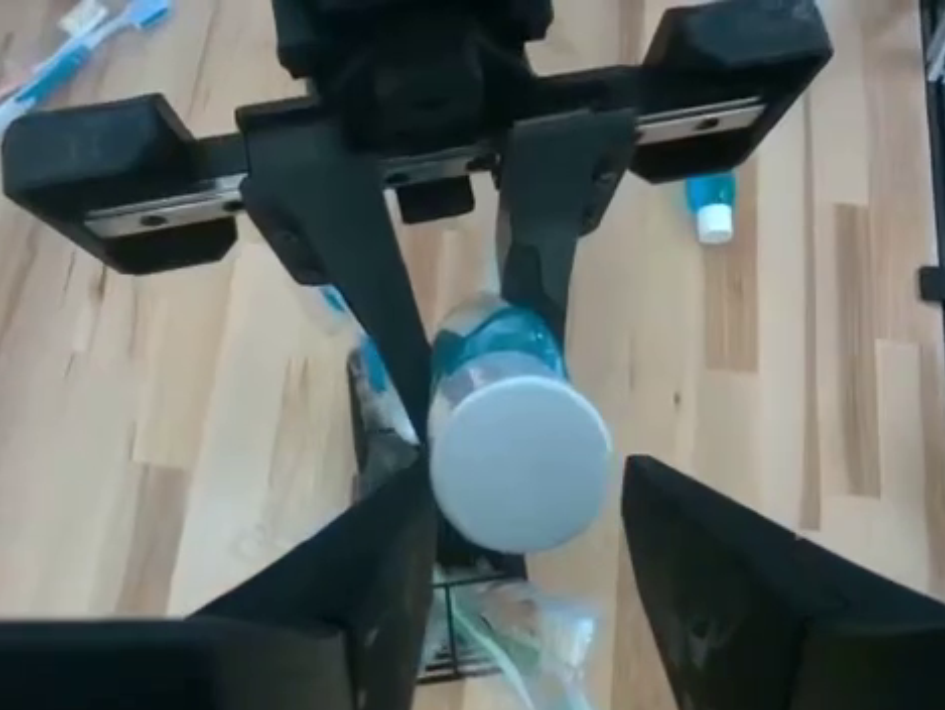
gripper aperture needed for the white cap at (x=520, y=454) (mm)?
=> 24 mm or so.
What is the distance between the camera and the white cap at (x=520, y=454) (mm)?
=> The depth is 89 mm.
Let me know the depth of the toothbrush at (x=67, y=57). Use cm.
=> 43.4 cm from the camera.
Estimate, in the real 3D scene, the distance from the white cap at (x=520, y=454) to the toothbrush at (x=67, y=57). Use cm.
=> Just about 49.7 cm.
